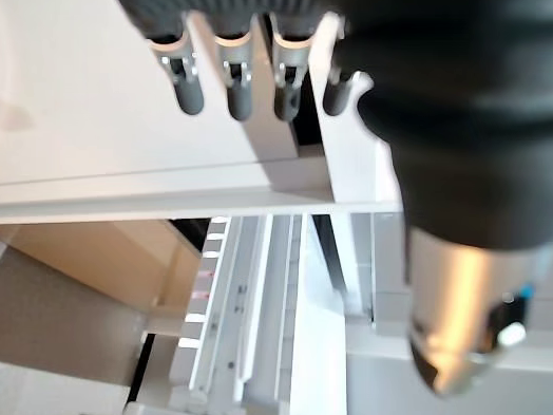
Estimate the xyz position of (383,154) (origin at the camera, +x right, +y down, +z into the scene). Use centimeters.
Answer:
(6.8, -3.3, 21.2)

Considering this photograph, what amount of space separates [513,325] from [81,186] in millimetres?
462

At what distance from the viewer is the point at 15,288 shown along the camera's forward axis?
876 mm

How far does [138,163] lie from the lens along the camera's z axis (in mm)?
351

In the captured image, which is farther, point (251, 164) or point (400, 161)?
point (251, 164)

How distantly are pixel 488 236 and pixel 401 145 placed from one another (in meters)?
0.025

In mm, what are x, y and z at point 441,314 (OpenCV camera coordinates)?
(43, 28, 88)

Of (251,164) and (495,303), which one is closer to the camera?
(495,303)

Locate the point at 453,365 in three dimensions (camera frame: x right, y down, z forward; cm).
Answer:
(5.1, 4.6, 9.8)

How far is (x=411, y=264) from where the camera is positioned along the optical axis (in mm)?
88

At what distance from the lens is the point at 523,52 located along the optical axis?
0.047m

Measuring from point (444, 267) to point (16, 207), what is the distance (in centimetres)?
62.1

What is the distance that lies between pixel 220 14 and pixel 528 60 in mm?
60

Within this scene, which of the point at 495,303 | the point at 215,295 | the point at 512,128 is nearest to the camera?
the point at 512,128

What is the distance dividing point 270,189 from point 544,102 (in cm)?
28.7

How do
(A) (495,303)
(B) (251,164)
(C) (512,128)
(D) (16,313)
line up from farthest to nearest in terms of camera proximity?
(D) (16,313) → (B) (251,164) → (A) (495,303) → (C) (512,128)

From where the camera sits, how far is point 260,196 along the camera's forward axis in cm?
33.2

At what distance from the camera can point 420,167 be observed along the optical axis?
2.53 inches

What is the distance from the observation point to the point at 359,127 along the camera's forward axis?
7.61 inches

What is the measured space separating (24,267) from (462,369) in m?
1.104

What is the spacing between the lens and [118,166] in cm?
36.6

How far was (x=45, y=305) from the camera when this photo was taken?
0.950 m

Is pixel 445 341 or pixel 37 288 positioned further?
pixel 37 288
